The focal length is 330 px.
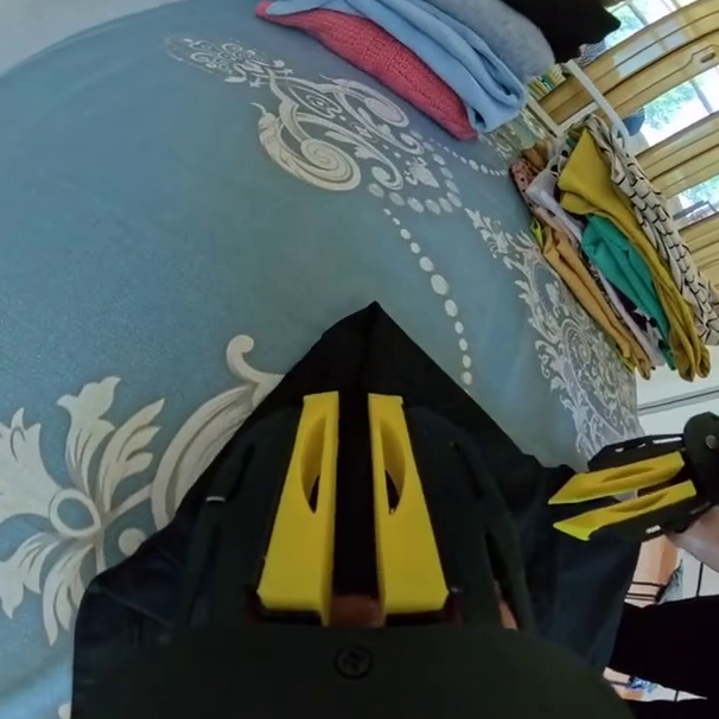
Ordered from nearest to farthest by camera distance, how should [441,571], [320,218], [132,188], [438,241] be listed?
[441,571] < [132,188] < [320,218] < [438,241]

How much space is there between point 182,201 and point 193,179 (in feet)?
0.062

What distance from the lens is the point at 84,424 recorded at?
10.7cm

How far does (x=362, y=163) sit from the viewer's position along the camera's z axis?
9.69 inches

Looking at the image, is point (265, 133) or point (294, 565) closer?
point (294, 565)

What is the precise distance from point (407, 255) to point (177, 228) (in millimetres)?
151

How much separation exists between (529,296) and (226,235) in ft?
0.922

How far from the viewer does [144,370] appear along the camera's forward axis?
12.8 centimetres

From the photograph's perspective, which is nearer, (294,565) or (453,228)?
(294,565)

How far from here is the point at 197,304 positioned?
0.149m

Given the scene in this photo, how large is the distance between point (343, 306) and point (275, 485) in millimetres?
129

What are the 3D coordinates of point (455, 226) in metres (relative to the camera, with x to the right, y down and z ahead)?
(0.084, -0.121, 0.281)

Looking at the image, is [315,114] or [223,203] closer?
[223,203]

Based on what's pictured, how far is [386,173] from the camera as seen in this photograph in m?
0.257

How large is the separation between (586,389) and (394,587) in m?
0.372

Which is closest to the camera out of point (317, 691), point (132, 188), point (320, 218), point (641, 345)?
point (317, 691)

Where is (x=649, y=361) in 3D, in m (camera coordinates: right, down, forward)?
(0.451, -0.015, 0.402)

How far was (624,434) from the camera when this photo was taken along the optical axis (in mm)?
364

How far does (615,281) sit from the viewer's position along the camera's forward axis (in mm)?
355

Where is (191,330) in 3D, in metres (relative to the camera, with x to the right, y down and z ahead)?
(-0.078, -0.015, 0.144)

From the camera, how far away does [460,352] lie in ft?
0.752

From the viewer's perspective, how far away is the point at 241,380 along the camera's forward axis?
14.9cm

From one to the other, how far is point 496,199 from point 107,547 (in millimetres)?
449
